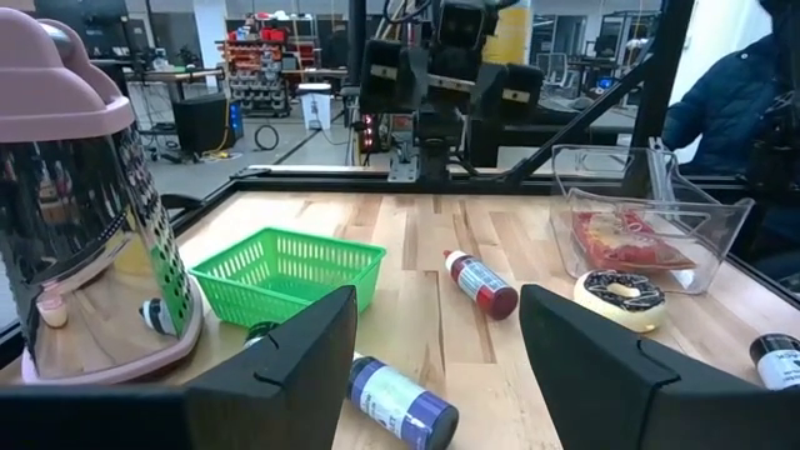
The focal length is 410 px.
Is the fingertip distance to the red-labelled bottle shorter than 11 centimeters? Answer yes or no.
No
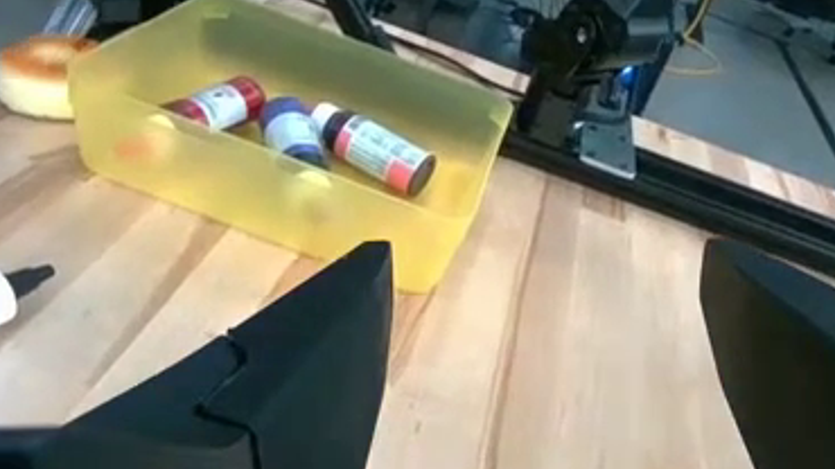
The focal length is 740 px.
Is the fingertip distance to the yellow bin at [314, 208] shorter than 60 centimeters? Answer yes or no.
Yes
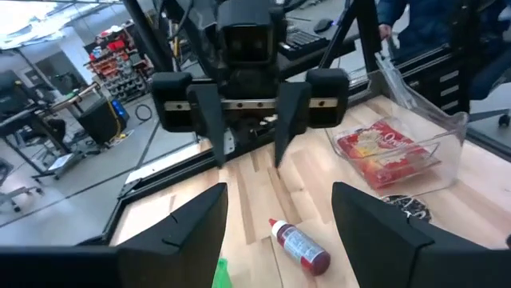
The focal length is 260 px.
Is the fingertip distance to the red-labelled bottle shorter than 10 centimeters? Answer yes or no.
No
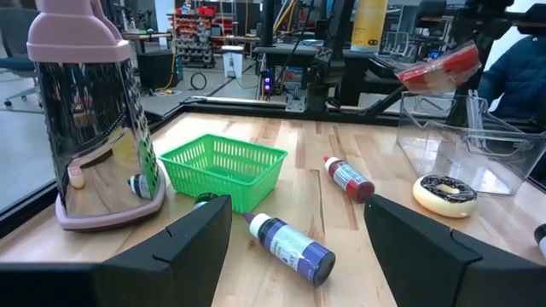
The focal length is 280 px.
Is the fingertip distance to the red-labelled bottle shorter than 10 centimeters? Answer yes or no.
No
